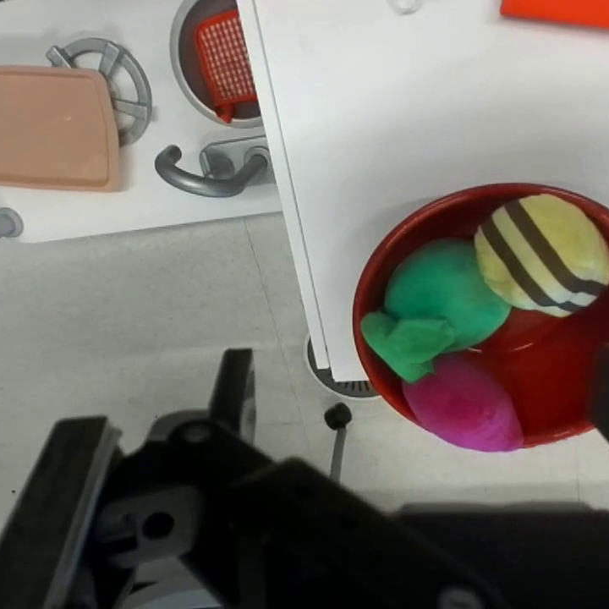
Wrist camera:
The real-world width of the pink toy near x=459, y=400 is close to 4.5 cm.
The striped yellow toy near x=545, y=263 appears at a camera distance of 26.5 cm.
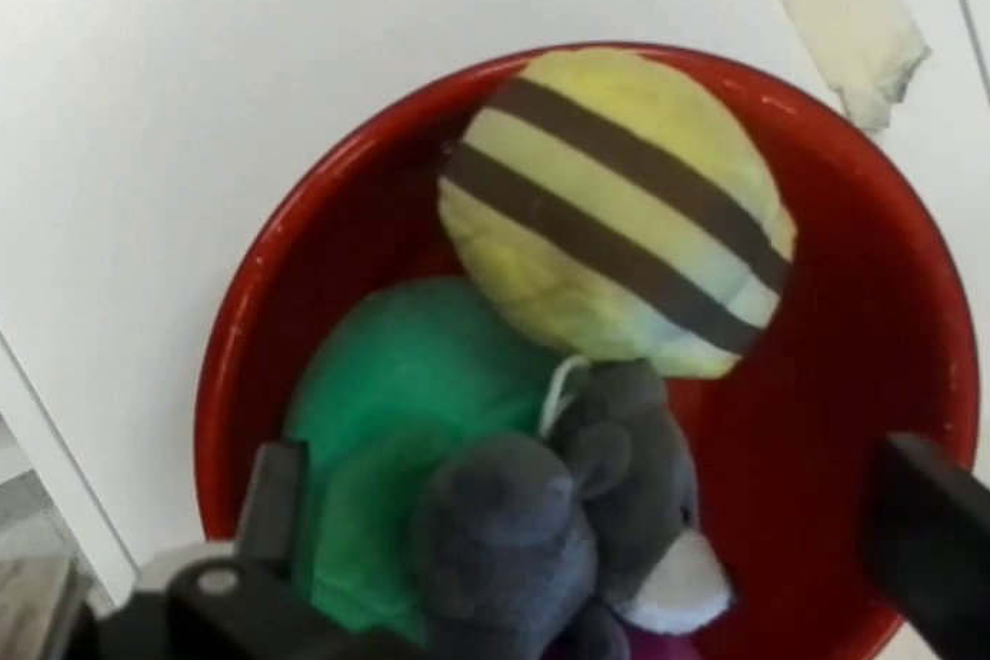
The real-world width of the yellow-and-brown striped toy near x=617, y=223 is close to 4.8 cm.
The green toy near x=427, y=377 appears at a camera distance of 19.9 cm.
